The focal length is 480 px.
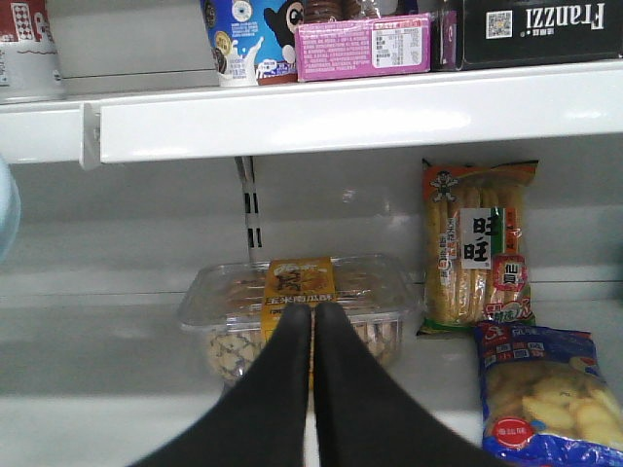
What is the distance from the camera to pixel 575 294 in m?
0.635

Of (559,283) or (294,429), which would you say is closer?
(294,429)

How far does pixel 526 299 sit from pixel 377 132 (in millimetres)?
419

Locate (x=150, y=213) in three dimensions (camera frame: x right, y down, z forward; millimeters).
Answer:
(-220, -4, 663)

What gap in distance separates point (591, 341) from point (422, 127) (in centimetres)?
39.5

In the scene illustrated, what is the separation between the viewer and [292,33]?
0.356m

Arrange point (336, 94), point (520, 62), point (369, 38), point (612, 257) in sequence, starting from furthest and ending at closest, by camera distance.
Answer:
point (612, 257) > point (369, 38) > point (520, 62) > point (336, 94)

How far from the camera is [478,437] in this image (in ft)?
1.338

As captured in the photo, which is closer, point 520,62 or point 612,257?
point 520,62

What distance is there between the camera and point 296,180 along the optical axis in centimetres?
62.6

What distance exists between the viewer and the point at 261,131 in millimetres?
232

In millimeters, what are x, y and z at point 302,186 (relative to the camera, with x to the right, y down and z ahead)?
(-11, -40, 628)

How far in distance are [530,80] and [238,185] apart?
461mm

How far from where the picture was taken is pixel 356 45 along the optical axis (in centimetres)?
30.8

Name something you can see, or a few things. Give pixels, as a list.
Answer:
- clear snack box (375, 293)

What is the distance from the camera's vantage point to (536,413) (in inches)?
15.05

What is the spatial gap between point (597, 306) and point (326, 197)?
368 mm

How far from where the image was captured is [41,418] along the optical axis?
0.483 meters
